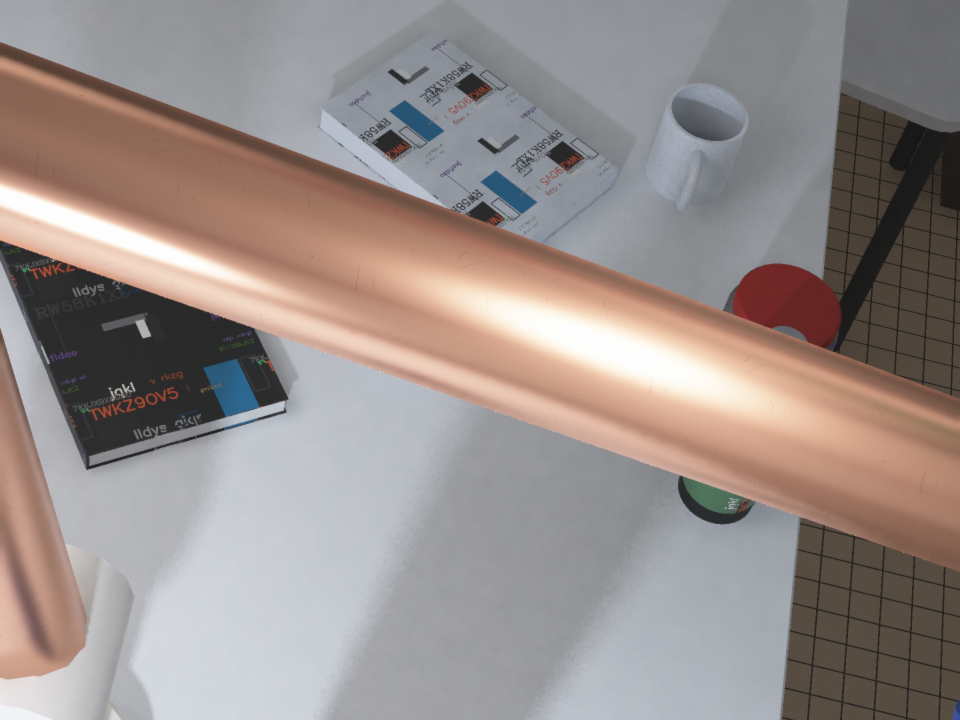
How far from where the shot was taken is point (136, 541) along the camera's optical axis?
4.362 feet

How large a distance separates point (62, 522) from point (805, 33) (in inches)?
32.73

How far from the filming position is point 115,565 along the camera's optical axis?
4.316ft

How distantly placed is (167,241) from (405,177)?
82.3 cm

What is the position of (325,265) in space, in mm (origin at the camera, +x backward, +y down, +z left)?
(-743, -36, 60)

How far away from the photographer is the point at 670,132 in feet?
5.119

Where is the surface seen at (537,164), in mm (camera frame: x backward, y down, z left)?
(-1570, -159, -47)

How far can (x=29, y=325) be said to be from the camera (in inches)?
55.60

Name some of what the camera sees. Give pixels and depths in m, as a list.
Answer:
- book [466, 142]: 1.572 m

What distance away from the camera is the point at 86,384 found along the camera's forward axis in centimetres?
137.8

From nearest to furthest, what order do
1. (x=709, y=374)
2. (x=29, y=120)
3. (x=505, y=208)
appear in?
(x=29, y=120) < (x=709, y=374) < (x=505, y=208)

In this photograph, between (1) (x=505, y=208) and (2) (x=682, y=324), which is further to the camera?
(1) (x=505, y=208)

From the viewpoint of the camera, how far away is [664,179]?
1.593m

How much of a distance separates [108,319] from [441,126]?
33.2cm

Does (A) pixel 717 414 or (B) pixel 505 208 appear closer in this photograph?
(A) pixel 717 414

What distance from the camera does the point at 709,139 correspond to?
162.6cm

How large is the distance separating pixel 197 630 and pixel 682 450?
589 millimetres

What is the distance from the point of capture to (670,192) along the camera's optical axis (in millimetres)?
1598
